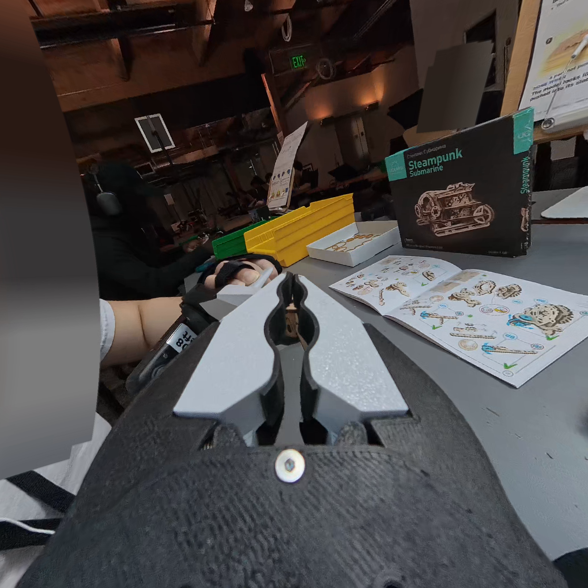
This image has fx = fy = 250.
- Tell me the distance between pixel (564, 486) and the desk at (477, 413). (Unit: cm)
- Somewhere around 5.1 cm.
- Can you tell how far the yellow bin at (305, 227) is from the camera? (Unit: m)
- The camera is 0.648 m from the yellow bin at (305, 227).
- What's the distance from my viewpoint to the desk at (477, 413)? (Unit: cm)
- Looks like 18.1 cm.
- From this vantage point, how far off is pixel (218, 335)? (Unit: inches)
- That's 3.5 in.
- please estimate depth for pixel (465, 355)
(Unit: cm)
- That's 22.6 cm.
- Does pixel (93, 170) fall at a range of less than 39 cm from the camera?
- no
